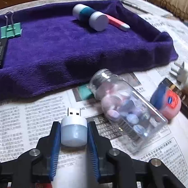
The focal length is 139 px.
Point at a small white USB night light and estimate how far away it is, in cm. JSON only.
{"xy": [74, 133], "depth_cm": 10.5}
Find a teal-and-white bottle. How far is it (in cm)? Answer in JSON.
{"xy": [90, 16], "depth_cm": 22.1}
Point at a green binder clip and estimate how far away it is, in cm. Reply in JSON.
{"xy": [11, 30], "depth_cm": 22.8}
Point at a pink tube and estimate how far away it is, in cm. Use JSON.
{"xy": [117, 23], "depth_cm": 24.7}
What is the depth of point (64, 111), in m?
0.141
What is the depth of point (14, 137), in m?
0.121
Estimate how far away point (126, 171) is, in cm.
6.0
